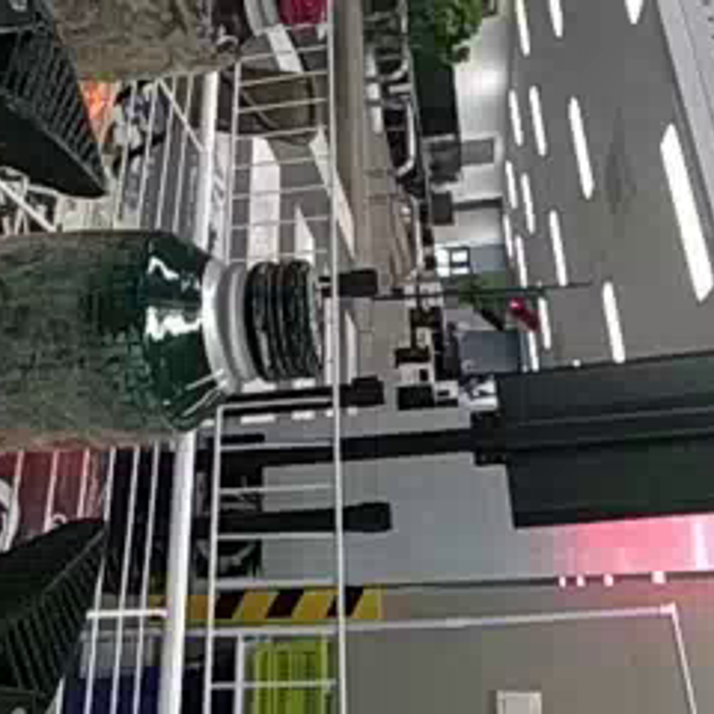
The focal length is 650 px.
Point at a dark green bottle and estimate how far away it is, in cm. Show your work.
Location: (63, 340)
Opposite edges: (88, 232), (100, 443)
Span in the image = √((100 − 88)² + (443 − 232)²) = 211 px
True span ≈ 6.4 cm
Depth = focal length × true span / span in the image = 650 × 6.4 / 211 = 19.7 cm
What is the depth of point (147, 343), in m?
0.178
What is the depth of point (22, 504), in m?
0.388
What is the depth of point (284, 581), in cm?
200.5
